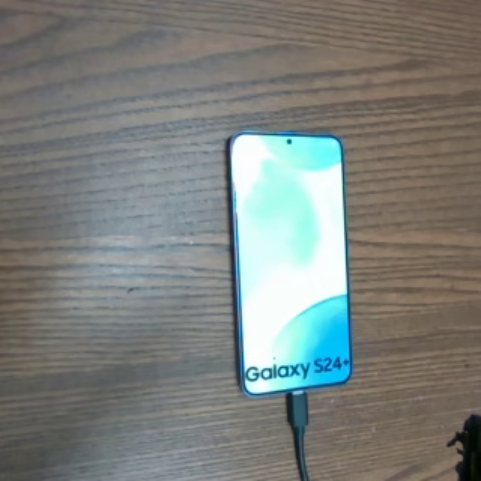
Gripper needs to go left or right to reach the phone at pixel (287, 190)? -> right
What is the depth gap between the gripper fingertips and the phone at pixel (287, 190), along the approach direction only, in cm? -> 21.7
